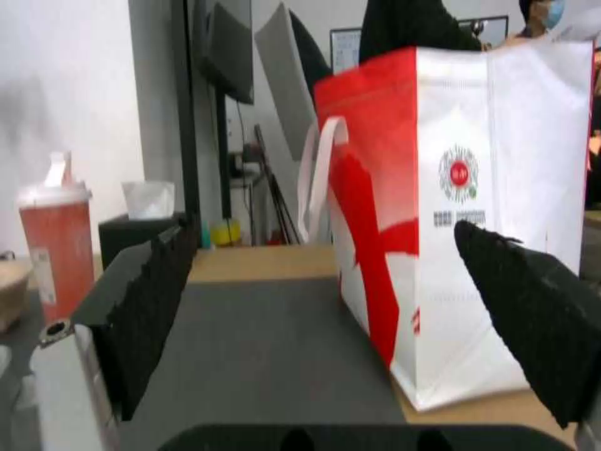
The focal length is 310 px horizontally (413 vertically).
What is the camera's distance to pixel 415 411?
0.34 metres

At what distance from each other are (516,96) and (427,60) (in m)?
0.10

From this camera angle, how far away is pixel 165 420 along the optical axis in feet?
1.11

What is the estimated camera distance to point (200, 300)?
600 mm

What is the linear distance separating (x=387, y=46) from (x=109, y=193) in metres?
0.98

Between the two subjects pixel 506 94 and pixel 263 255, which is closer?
pixel 506 94

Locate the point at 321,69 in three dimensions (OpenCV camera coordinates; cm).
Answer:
(12.4, -72.7, 190.1)

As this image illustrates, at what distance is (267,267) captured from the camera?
2.464 ft

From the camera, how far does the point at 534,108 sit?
31.1 cm

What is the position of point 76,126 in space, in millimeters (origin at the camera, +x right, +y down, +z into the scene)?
(-650, -213, 868)

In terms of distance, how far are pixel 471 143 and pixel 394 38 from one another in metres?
0.86

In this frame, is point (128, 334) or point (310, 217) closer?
point (128, 334)

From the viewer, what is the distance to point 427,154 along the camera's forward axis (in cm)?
30.6

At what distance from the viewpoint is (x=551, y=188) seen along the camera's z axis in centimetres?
31.9

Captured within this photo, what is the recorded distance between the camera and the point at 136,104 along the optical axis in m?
0.86

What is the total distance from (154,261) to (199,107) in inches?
49.60

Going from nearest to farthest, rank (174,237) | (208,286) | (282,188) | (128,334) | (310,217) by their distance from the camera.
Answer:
(128,334) → (174,237) → (310,217) → (208,286) → (282,188)

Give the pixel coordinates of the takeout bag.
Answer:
(464,212)
